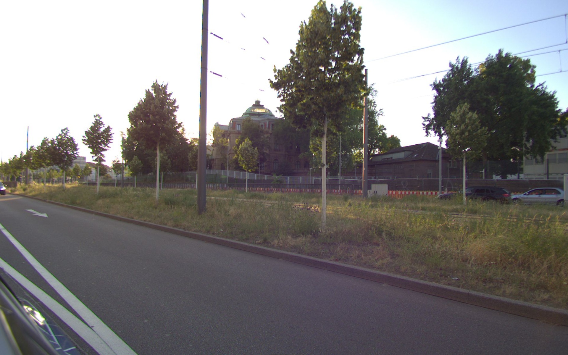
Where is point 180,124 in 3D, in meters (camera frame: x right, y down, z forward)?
(-4.82, -2.47, 14.34)

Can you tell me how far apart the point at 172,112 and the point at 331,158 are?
13.7 meters

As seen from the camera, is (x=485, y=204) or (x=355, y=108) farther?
(x=485, y=204)

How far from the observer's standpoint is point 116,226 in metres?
9.71

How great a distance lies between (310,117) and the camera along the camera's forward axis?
770 centimetres

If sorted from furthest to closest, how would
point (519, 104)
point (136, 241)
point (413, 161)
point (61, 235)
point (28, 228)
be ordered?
point (413, 161) > point (519, 104) > point (136, 241) > point (28, 228) > point (61, 235)

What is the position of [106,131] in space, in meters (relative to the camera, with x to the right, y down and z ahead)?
(-12.63, -3.16, 21.50)

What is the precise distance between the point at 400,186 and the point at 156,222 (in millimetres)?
31642

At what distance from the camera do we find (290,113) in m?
7.76

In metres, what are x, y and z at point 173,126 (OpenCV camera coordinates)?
(-5.53, -2.55, 15.41)

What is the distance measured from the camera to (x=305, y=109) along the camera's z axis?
7.85 meters

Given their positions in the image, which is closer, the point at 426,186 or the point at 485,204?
the point at 485,204

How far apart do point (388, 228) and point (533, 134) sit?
3804 cm

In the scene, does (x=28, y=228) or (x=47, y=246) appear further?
(x=28, y=228)

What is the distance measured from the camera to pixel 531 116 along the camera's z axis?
3026 cm

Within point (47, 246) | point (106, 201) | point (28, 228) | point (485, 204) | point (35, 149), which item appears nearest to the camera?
point (47, 246)

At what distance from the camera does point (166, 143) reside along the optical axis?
1454 centimetres

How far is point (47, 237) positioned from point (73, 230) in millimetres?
1008

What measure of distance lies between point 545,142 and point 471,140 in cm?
1974

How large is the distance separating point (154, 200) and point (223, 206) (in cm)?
492

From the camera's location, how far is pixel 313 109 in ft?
23.4

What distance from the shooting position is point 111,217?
11.5 m

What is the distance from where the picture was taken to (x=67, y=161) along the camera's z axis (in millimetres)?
28267
